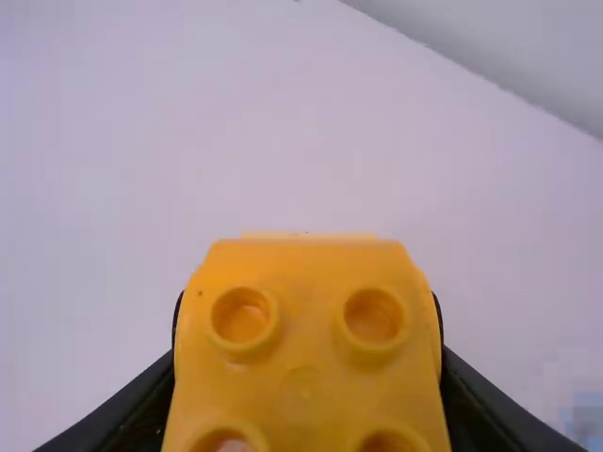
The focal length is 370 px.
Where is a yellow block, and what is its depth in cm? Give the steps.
Position in the image: (308, 350)
Edge pixels: (175, 343), (439, 343)
Apparent span = 439 - 175 = 264 px
Real span ≈ 4.7 cm
Distance from the camera = focal length · real span / apparent span = 370 · 4.7 / 264 = 6.6 cm
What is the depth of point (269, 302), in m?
0.062
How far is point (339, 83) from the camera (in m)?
0.283
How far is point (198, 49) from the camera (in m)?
0.287
